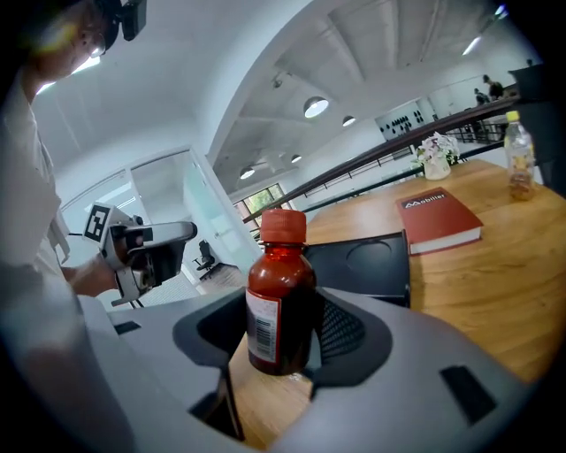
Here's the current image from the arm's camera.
box pixel	(363, 264)
red cap (x, y)	(284, 225)
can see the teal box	no
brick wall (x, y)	not found
the surface at (187, 139) depth estimate	1.60m
